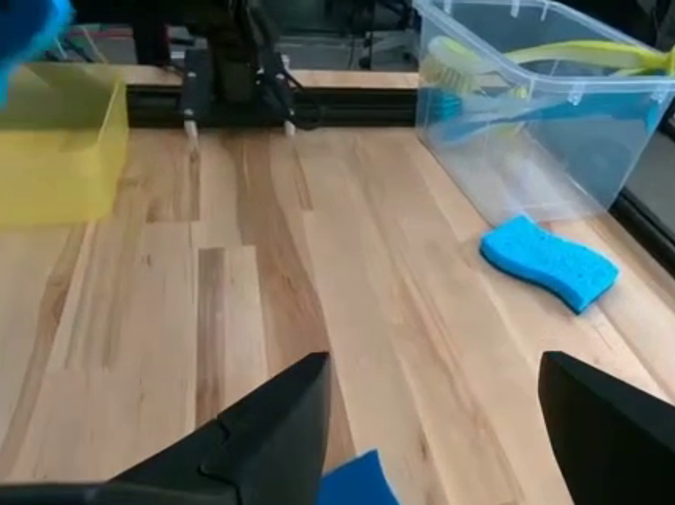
Is the blue sponge at (551,261) on the left or right of the gripper as seen in the photo?

right

What's the distance between the gripper's fingertips and the yellow tray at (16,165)? I need it in cm. Number only.

41.0

